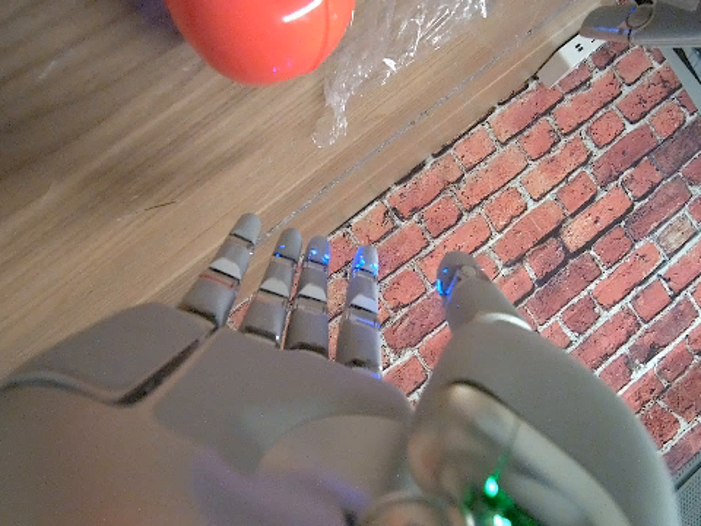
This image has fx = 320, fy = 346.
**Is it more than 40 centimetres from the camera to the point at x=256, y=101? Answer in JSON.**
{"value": false}

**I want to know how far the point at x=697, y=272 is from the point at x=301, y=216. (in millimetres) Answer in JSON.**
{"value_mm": 896}

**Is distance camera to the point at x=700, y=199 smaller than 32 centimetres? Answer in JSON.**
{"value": false}

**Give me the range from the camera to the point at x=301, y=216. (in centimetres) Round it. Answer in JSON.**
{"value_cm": 45}

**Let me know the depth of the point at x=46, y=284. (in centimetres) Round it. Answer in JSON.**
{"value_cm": 19}

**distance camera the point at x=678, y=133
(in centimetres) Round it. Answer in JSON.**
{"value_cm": 78}

